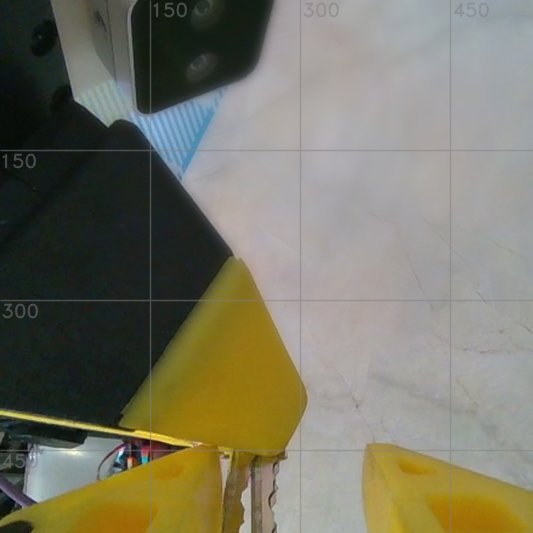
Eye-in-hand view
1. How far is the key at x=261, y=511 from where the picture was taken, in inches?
about 3.7 in
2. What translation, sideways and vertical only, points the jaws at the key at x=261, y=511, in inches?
0.2 in left / 0.4 in down
